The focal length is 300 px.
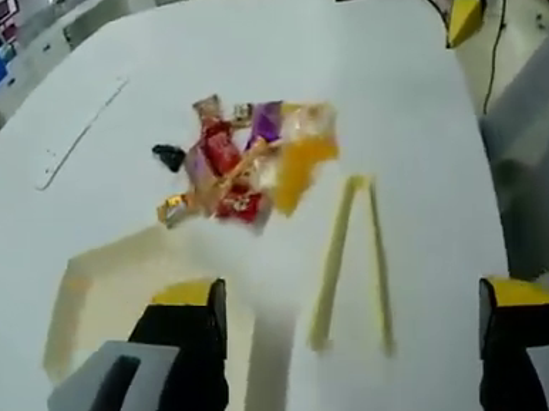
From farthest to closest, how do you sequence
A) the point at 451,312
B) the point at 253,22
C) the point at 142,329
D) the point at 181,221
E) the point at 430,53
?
the point at 253,22 > the point at 430,53 > the point at 181,221 > the point at 451,312 > the point at 142,329

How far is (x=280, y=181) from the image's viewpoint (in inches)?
10.09

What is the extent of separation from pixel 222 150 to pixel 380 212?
0.17 m

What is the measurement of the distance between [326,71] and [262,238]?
0.821ft

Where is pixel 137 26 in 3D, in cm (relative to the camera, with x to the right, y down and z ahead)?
(-46.7, -51.5, 74.9)

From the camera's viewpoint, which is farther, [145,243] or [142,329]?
[145,243]

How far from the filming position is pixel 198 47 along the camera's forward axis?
512mm

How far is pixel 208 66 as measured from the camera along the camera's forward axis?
45.2cm

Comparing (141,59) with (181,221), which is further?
(141,59)

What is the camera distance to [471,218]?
8.25 inches

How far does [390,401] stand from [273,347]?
86mm

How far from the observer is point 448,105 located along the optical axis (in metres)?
0.29

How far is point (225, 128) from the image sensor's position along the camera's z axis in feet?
1.07

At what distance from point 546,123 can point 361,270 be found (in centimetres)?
21.9

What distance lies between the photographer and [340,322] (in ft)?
0.64

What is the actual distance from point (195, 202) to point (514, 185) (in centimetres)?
31.4

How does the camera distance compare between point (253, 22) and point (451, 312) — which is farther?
point (253, 22)

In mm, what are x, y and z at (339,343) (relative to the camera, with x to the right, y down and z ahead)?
(39, 96, 188)

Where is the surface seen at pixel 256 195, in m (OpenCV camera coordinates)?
(-0.015, -0.008, 0.258)

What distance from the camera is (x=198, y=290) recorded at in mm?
109

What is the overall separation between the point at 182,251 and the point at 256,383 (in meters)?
0.13

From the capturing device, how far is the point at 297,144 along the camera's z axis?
0.28 meters

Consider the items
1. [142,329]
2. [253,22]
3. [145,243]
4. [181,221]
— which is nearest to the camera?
[142,329]
